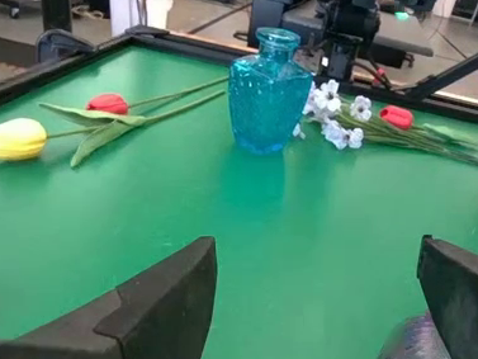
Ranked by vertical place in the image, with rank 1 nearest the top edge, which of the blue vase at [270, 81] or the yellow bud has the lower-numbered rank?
the blue vase
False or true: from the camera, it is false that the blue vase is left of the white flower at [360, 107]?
false
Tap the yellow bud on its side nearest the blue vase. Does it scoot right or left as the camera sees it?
left
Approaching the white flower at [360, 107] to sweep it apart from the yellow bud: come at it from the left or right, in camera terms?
left
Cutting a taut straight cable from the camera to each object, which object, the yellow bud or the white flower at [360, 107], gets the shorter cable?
the yellow bud
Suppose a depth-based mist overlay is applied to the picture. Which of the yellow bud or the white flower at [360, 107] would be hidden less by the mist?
the yellow bud
